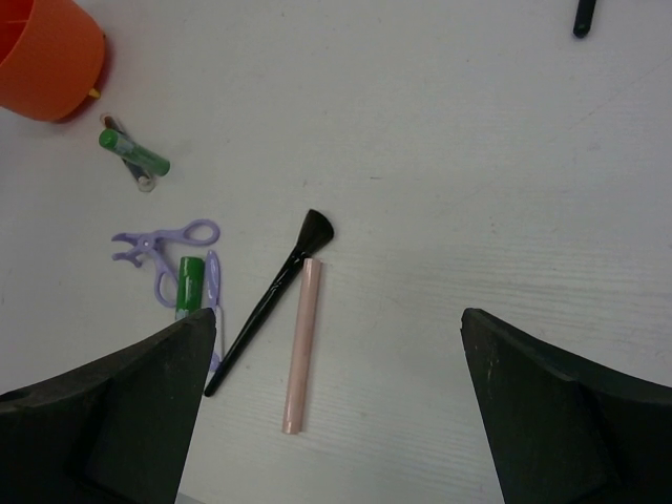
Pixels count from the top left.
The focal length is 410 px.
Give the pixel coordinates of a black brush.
<271, 299>
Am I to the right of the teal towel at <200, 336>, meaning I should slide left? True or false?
Not visible
